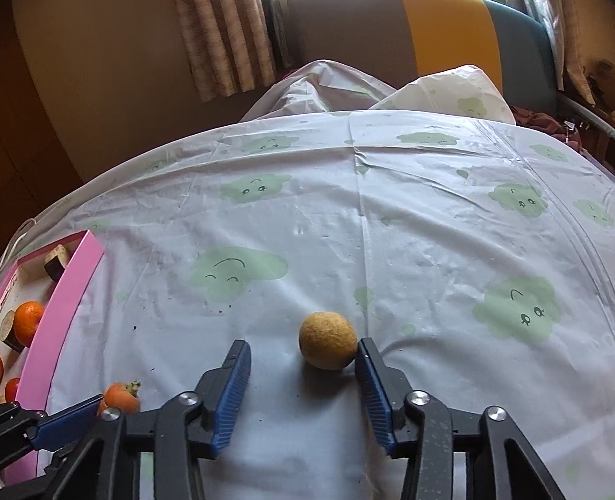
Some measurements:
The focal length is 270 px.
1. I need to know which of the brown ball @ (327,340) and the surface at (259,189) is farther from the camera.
The surface at (259,189)
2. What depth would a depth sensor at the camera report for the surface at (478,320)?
4.6 in
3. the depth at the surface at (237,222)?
8.0 in
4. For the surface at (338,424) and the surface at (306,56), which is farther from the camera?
The surface at (306,56)
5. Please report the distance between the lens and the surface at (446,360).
4.2 in
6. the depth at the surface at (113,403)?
3.7 in
